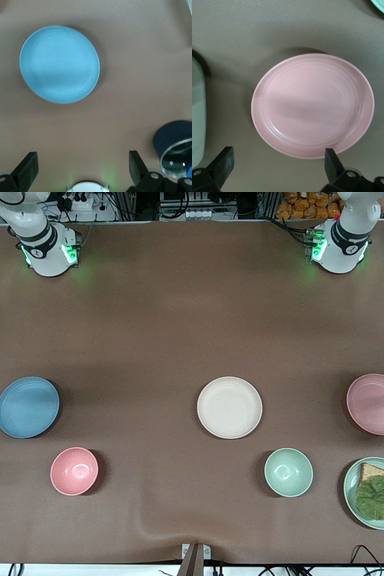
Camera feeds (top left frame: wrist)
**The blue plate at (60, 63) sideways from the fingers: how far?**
7.5 centimetres to the left.

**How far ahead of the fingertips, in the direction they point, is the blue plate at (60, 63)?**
25.5 centimetres or so.

